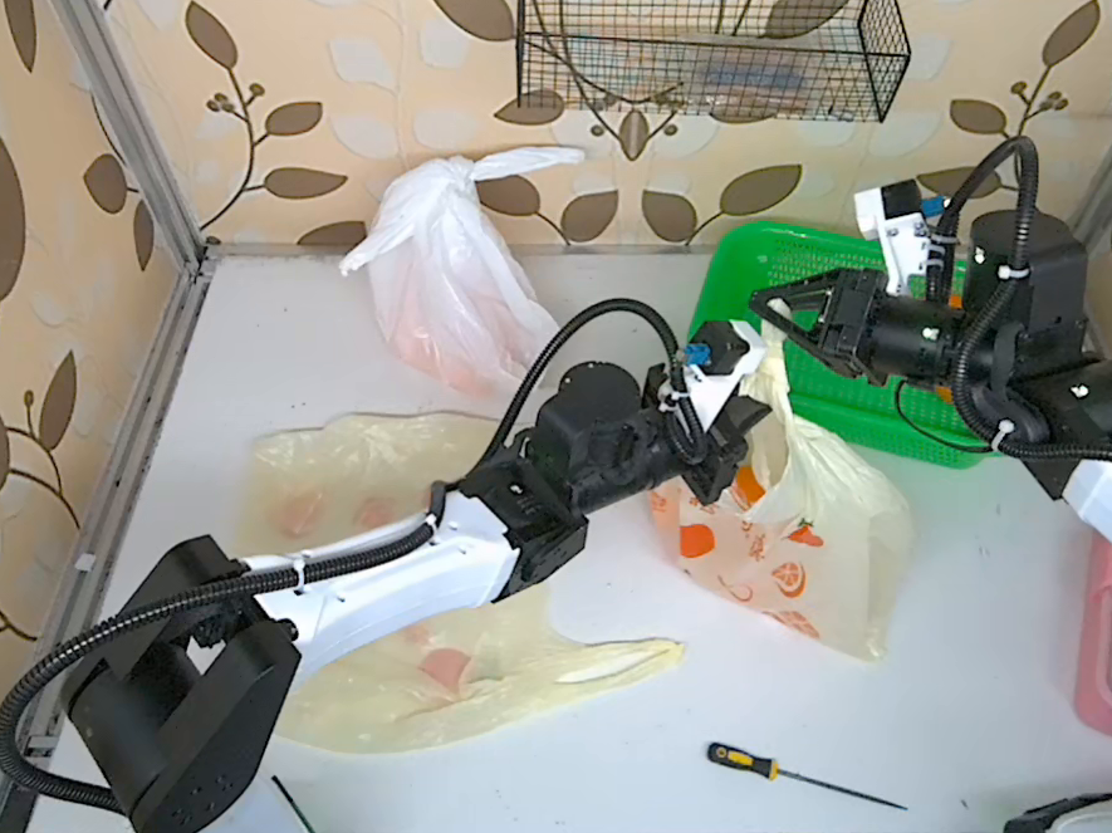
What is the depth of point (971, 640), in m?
0.908
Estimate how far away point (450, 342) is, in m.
1.007
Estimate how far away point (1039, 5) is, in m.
0.985
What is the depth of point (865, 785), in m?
0.813
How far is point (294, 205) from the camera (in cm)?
119.7
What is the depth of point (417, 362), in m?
1.068
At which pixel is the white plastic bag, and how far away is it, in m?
(460, 308), 1.002 m
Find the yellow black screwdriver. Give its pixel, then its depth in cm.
(738, 758), 82.1 cm
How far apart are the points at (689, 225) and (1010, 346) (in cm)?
69.2
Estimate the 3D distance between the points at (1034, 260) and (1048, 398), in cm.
8.2
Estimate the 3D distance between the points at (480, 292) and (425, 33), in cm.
29.2
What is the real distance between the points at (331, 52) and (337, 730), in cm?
71.1
